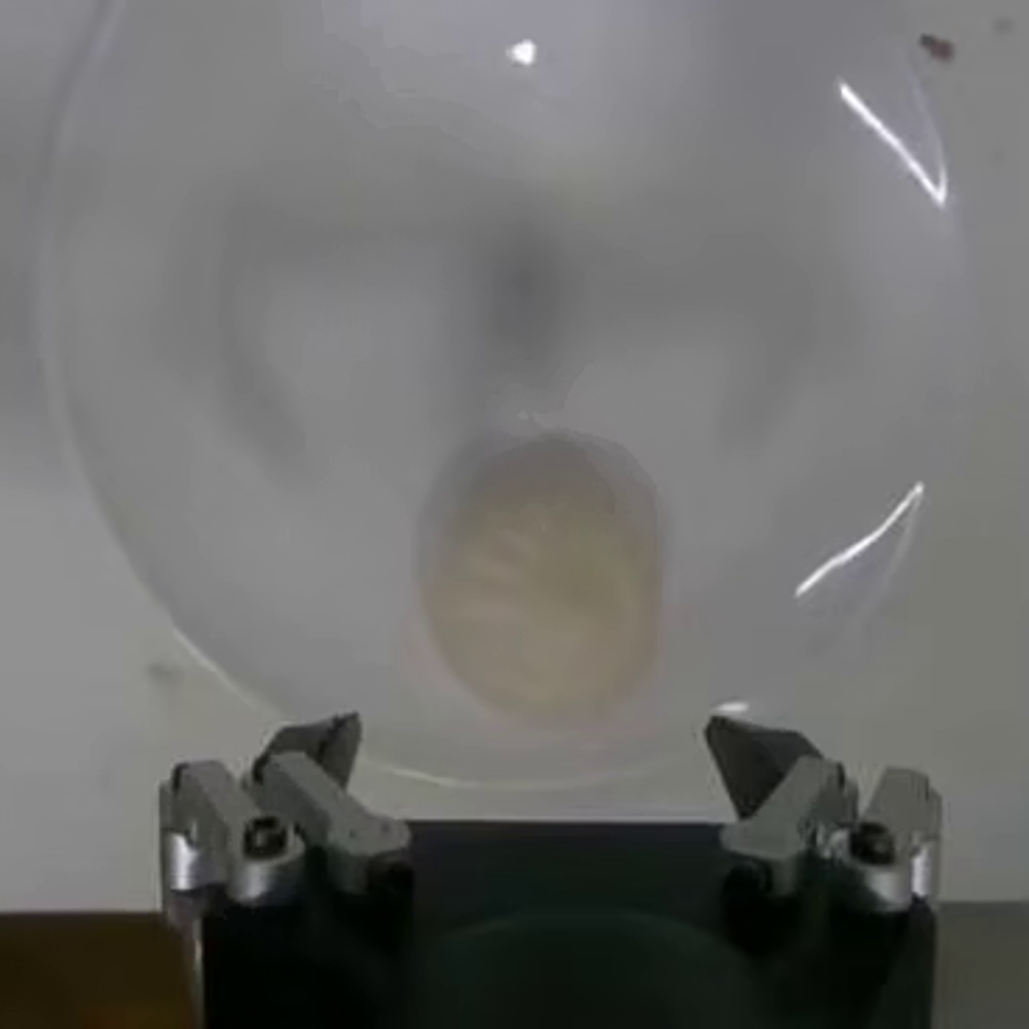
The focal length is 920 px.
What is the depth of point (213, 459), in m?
0.304
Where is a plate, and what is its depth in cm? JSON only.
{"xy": [205, 420], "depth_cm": 30.2}
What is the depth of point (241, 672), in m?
0.311
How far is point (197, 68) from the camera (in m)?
0.284
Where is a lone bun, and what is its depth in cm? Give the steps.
Pixel: (543, 574)
Opposite edges: (539, 434), (539, 722)
Apparent size = 722 - 434 = 288 px
Real size ≈ 10.5 cm
Distance = focal length * real size / apparent size = 920 * 10.5 / 288 = 33.5 cm
